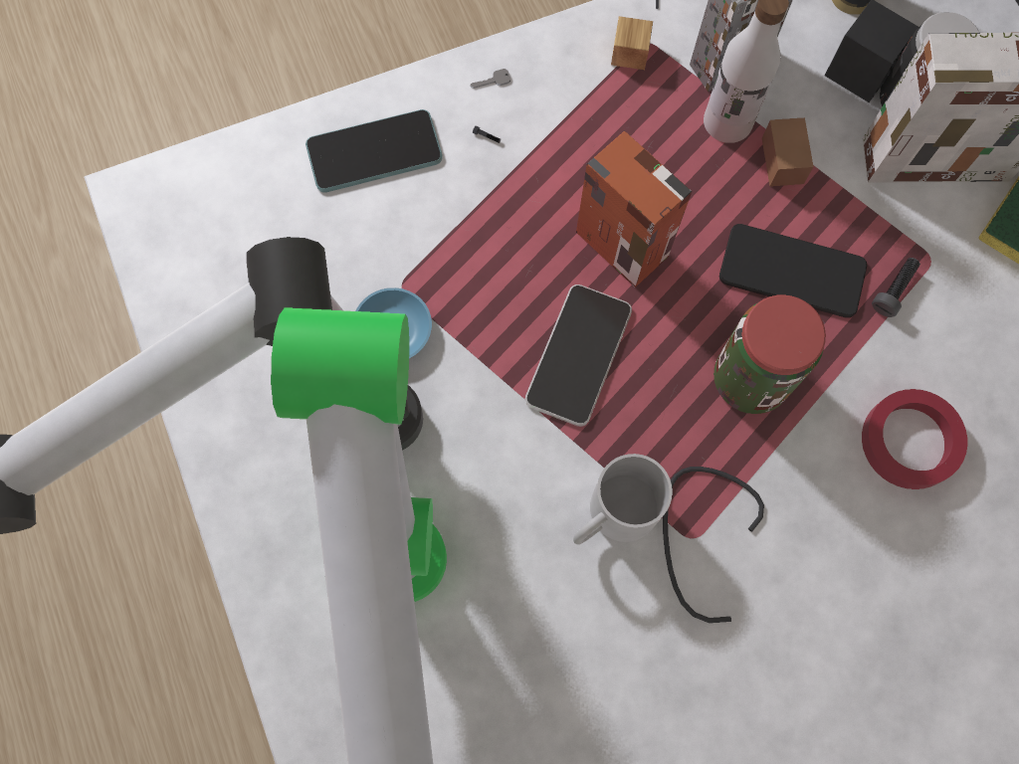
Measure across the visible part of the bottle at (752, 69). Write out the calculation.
Real size ~ 5.8 cm
Endpoints: (722, 59), (773, 77)
Size in the image = sqrt((773 - 722)**2 + (77 - 59)**2) = 54 px
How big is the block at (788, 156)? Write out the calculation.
Real size ~ 7.6 cm
Endpoints: (782, 120), (793, 184)
Size in the image = sqrt((793 - 782)**2 + (184 - 120)**2) = 65 px
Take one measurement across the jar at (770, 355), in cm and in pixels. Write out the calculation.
Real size ~ 8.4 cm
Endpoints: (737, 326), (800, 382)
Size in the image = sqrt((800 - 737)**2 + (382 - 326)**2) = 84 px
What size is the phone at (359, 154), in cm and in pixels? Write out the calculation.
Real size ~ 15.2 cm
Endpoints: (311, 166), (436, 135)
Size in the image = sqrt((436 - 311)**2 + (166 - 135)**2) = 129 px
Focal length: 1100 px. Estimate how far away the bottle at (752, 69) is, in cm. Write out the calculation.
Distance from the camera = focal length * real size / size in the image = 1100 * 5.8 / 54 = 118.1 cm
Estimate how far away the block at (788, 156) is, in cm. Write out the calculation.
Distance from the camera = focal length * real size / size in the image = 1100 * 7.6 / 65 = 128.6 cm
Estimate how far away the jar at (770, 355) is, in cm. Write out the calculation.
Distance from the camera = focal length * real size / size in the image = 1100 * 8.4 / 84 = 110.0 cm
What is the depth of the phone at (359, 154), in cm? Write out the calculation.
Distance from the camera = focal length * real size / size in the image = 1100 * 15.2 / 129 = 129.6 cm
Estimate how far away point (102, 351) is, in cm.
219.8
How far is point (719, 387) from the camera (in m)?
1.211
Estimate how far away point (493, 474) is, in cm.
120.0
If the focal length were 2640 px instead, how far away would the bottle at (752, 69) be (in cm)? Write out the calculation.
Distance from the camera = focal length * real size / size in the image = 2640 * 5.8 / 54 = 283.6 cm
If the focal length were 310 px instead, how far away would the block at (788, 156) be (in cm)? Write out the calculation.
Distance from the camera = focal length * real size / size in the image = 310 * 7.6 / 65 = 36.2 cm
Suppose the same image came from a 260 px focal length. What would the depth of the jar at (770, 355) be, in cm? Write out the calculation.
Distance from the camera = focal length * real size / size in the image = 260 * 8.4 / 84 = 26.0 cm
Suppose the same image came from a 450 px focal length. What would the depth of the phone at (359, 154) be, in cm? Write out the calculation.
Distance from the camera = focal length * real size / size in the image = 450 * 15.2 / 129 = 53.0 cm
